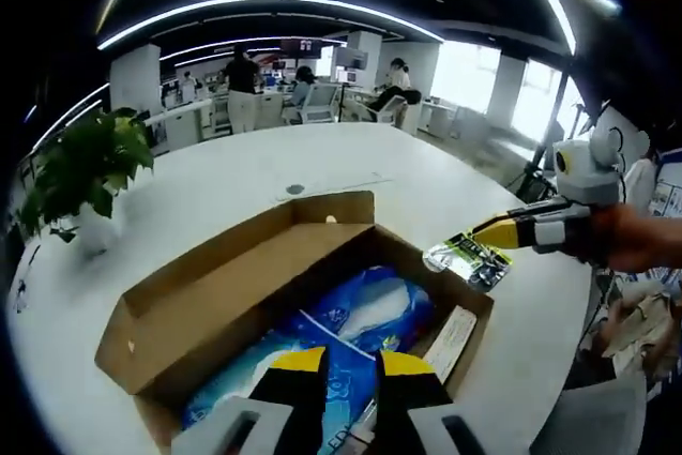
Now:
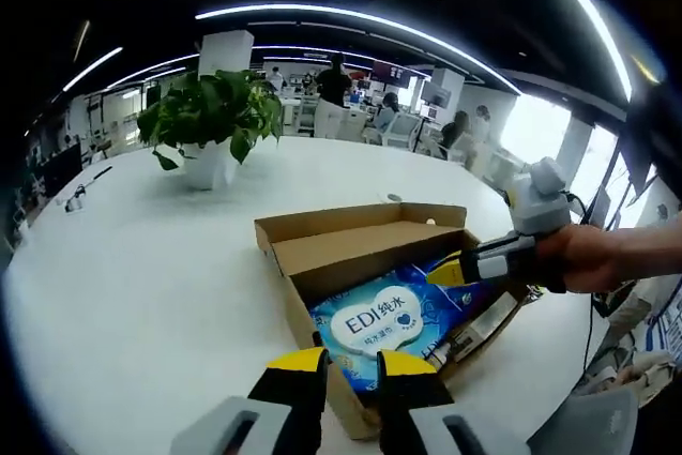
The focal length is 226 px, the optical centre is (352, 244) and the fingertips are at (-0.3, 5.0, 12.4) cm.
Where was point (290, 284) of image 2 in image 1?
[135, 406]
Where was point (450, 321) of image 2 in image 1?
[368, 386]
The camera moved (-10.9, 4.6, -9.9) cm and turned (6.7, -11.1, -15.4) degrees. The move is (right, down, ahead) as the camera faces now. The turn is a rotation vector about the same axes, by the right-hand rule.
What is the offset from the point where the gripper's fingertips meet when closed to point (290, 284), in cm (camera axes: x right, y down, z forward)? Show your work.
In image 1: (135, 406)
Lens distortion: too large to triangulate
Estimated depth ≈ 18.9 cm
Right of the camera ≈ -5.4 cm
Down from the camera ≈ 3.4 cm
From the fingertips = (right, down, depth) - fingertips = (-5.4, 3.4, 18.9) - (-0.3, 5.0, 12.4) = (-5.1, -1.6, 6.5) cm
Is that point where the fingertips would close? no
